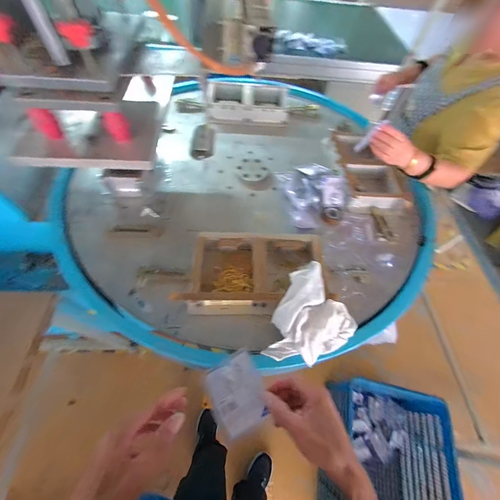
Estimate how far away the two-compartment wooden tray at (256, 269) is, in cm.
62.7
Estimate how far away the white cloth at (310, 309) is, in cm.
55.2
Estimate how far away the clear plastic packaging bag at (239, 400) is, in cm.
36.3
